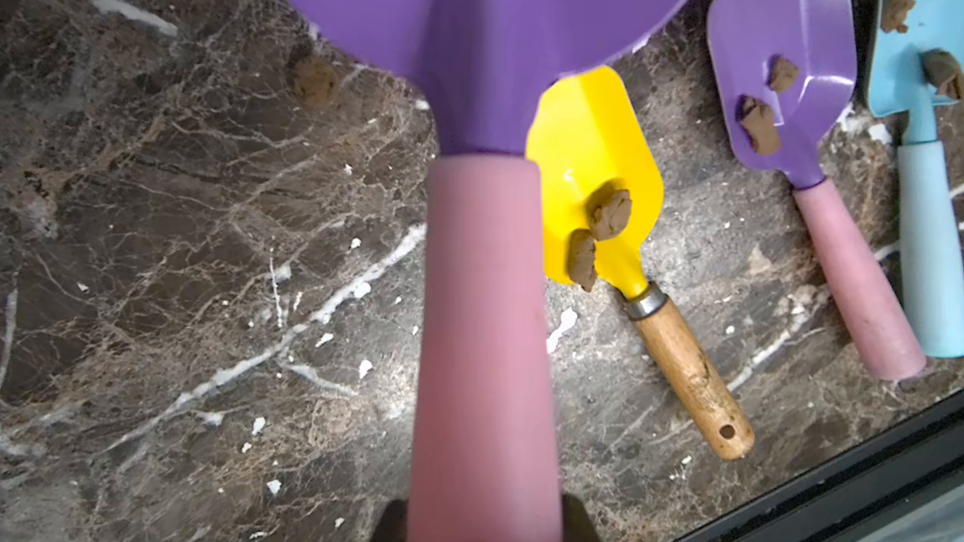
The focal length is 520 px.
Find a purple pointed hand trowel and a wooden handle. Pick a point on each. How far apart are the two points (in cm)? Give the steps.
Purple pointed hand trowel: pixel (784, 15), depth: about 23.1 cm
Wooden handle: pixel (707, 399), depth: about 24.3 cm
Offset in the image plane: about 16.7 cm
Depth offset = 24.3 - 23.1 = 1.2 cm
Straight-line distance = sqrt(offset in the image plane^2 + depth offset^2) = sqrt(16.7^2 + 1.2^2) = 16.7 cm
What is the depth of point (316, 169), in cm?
22.4
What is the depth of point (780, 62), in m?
0.237
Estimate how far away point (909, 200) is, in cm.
26.0
